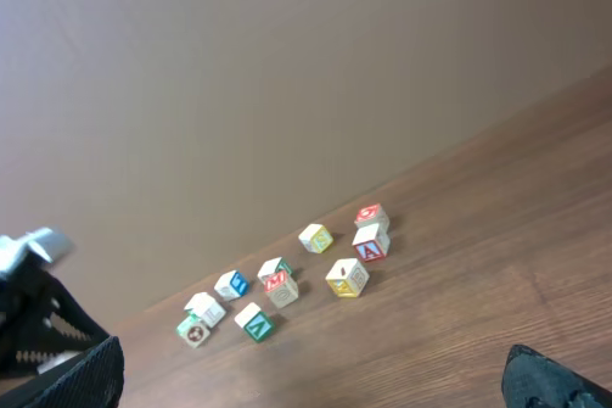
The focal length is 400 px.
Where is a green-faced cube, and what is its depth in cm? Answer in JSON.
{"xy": [251, 318], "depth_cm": 45.4}
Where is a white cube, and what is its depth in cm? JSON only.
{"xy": [202, 305], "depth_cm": 55.8}
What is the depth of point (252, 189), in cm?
63.9
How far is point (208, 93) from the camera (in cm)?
57.0
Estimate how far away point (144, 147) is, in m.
0.617
